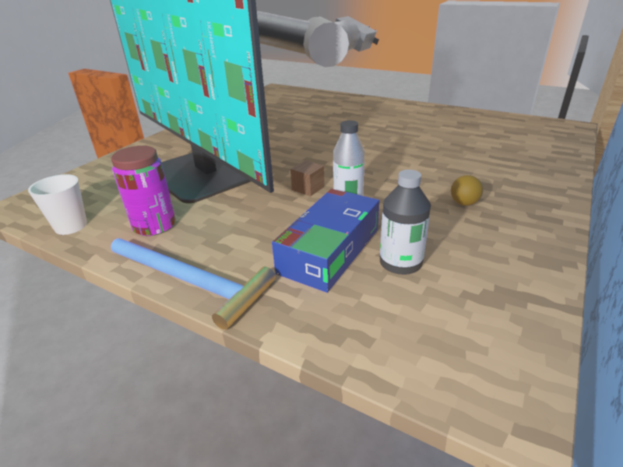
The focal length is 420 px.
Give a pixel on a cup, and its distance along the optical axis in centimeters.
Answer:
[60,203], 72.1 centimeters

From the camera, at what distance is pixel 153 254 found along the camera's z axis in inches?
25.82

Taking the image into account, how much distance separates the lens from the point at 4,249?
2.188 metres

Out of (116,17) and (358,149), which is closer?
(358,149)

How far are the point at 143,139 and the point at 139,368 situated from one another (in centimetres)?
85.2

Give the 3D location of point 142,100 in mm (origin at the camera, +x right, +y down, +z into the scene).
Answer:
(-411, -326, 1031)

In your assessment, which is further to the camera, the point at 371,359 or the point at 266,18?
the point at 266,18

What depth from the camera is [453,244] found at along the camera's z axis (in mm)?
694

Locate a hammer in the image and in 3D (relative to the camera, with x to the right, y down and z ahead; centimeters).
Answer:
[203,280], at (-15.5, 6.8, 60.6)

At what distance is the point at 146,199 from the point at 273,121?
2.007 feet

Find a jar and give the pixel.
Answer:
(143, 190)

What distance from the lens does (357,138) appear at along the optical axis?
716 millimetres

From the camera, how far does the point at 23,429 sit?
1.344 metres

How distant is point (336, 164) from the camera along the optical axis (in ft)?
2.419

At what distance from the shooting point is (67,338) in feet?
5.435

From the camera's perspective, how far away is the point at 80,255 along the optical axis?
0.705m

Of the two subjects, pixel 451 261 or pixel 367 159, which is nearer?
pixel 451 261

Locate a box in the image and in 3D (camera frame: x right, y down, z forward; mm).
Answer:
(325, 239), at (21, 8, 610)

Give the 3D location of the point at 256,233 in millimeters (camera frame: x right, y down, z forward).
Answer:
(-96, -1, 742)

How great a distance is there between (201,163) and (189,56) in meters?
0.238

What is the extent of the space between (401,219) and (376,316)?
0.449 ft
